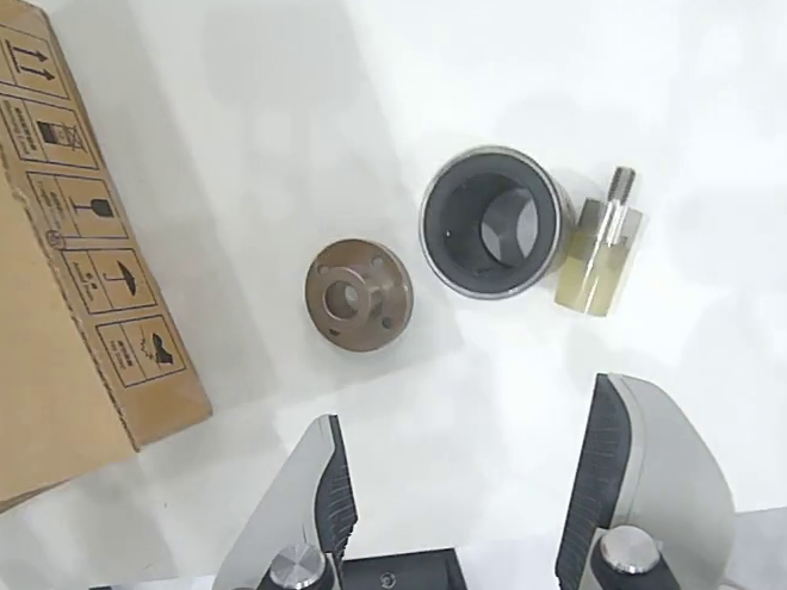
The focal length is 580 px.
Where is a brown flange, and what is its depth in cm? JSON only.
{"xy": [359, 296], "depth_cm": 27.8}
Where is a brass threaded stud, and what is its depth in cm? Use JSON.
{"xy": [600, 267], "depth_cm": 24.8}
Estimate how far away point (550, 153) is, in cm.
25.8
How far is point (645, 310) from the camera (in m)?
0.264
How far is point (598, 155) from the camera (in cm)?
25.3
